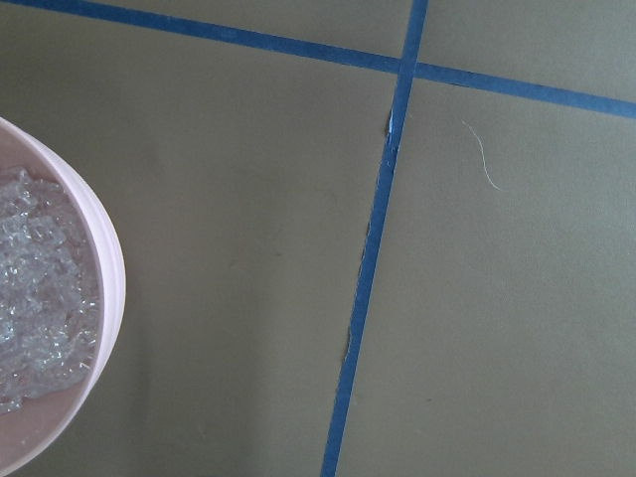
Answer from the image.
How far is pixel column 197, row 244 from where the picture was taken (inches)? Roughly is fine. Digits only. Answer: 12
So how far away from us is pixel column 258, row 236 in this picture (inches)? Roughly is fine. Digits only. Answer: 12
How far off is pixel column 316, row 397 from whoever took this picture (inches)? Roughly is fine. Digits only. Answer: 13
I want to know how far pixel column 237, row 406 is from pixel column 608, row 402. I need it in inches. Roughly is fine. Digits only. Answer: 10
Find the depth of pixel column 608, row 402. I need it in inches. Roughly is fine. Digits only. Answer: 13
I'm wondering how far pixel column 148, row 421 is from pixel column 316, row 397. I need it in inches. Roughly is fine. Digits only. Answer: 5
